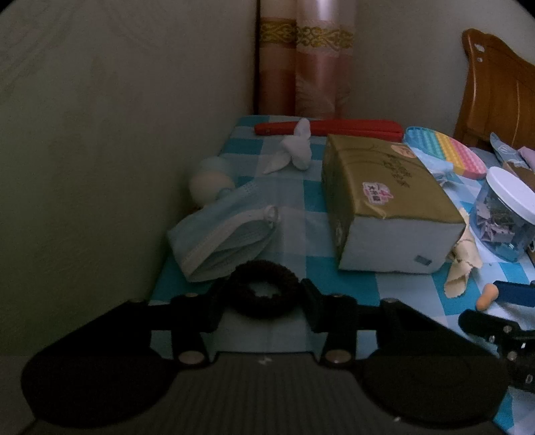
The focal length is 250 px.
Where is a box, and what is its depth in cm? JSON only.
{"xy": [393, 219], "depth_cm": 14.0}
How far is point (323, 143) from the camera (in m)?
0.356
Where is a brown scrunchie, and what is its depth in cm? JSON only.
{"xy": [242, 296], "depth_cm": 13.3}
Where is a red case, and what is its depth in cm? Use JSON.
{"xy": [380, 128], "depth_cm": 38.2}
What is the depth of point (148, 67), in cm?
12.2
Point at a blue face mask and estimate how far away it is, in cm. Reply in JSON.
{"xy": [225, 234], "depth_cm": 16.1}
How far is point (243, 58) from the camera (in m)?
0.386
